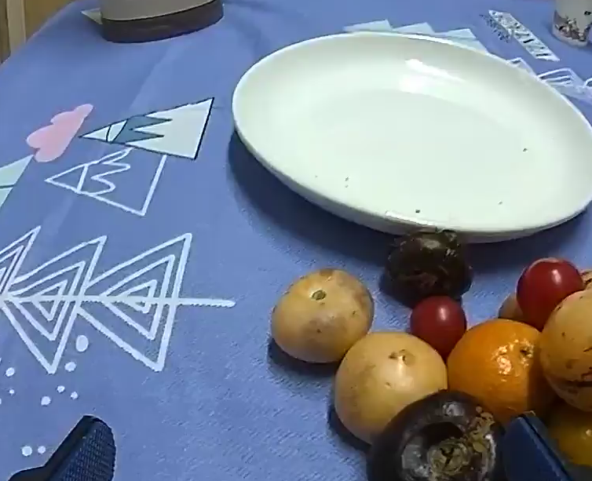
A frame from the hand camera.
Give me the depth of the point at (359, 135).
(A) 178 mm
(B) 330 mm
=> (B) 330 mm
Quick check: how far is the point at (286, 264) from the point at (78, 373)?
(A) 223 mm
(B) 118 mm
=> (B) 118 mm
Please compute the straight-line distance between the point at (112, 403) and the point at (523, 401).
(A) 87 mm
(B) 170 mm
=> (B) 170 mm
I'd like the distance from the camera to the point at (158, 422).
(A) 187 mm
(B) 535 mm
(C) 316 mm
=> (A) 187 mm
